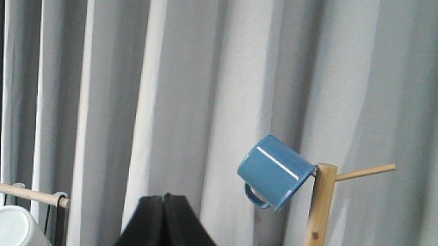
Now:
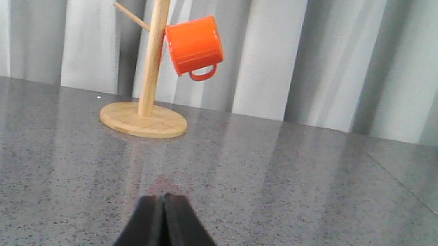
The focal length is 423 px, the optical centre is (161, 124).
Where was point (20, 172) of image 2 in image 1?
out of view
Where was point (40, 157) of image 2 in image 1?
out of view
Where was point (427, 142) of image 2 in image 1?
out of view
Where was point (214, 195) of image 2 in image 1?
out of view
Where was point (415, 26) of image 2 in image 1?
out of view
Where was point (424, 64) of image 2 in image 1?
out of view
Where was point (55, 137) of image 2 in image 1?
out of view
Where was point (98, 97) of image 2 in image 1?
out of view
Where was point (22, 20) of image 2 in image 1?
hidden
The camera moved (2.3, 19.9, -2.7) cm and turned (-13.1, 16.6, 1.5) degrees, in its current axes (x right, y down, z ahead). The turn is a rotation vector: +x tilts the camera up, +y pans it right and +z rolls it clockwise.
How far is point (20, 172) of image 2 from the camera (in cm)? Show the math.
In image 1: out of view, so can't triangulate
Depth by eye ≈ 42.8 cm
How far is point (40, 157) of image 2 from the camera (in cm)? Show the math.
In image 1: out of view, so can't triangulate
Depth by eye ≈ 46.6 cm
